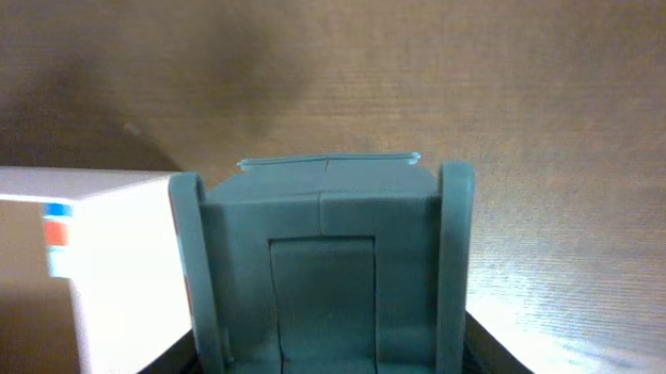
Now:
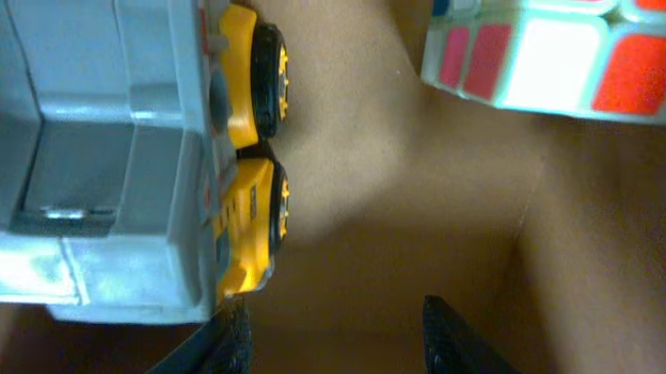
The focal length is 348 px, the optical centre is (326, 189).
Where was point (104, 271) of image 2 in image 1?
out of view
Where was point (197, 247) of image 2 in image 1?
out of view
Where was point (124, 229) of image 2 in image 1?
out of view
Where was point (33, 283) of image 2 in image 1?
out of view
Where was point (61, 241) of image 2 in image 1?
out of view
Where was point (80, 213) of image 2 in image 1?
out of view
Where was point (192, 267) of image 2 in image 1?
out of view
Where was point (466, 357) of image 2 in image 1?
on the gripper
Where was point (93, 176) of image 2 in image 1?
out of view
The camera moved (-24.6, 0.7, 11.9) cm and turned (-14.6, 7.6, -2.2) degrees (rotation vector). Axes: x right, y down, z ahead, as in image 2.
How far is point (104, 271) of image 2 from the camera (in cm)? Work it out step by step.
Same point in image 1: out of view, so can't triangulate
Depth ≈ 6.1 cm
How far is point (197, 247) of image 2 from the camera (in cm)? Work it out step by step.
Same point in image 1: out of view, so can't triangulate
Depth ≈ 6.3 cm
